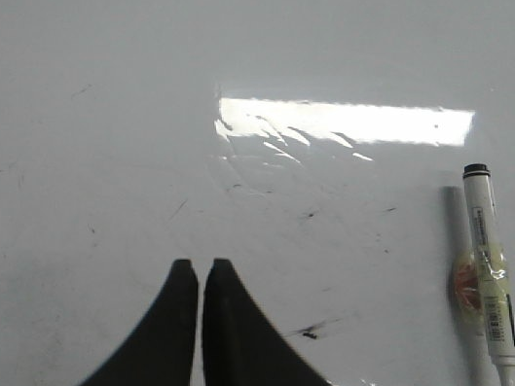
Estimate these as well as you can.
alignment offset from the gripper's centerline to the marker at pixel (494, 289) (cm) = 16.9 right / 9.7 down
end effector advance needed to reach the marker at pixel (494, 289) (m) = 0.135
